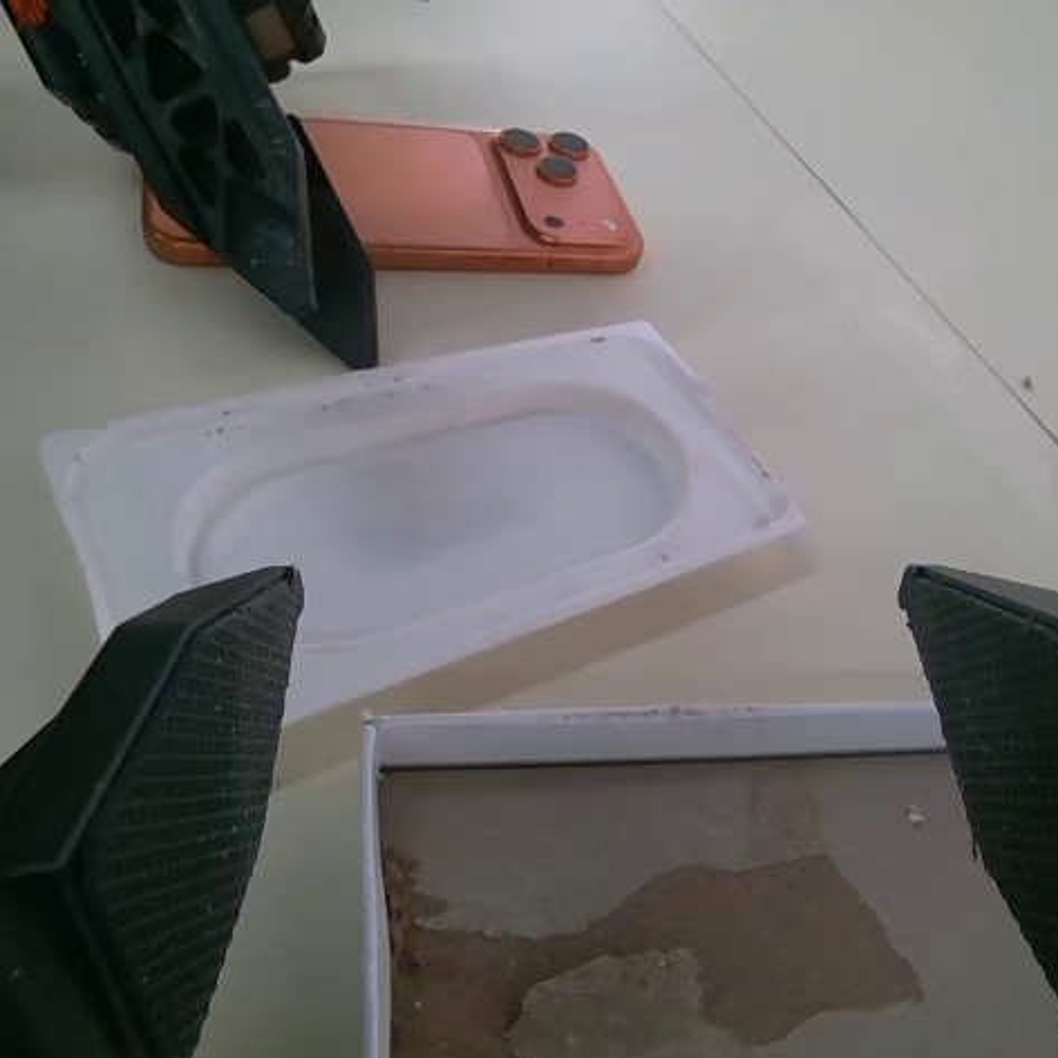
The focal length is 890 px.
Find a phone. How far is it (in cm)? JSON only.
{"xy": [455, 200], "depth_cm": 29.7}
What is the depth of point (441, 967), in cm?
15.3
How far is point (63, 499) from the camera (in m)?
0.197
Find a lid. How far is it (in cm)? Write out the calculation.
Position in the image: (459, 502)
Edges: (92, 594), (754, 459)
Size in the image = √((754 - 92)² + (594 - 459)²) = 676 px
Physical size ≈ 17.3 cm
Distance from the camera = focal length · physical size / size in the image = 890 · 17.3 / 676 = 22.8 cm
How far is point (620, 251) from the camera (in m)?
0.298
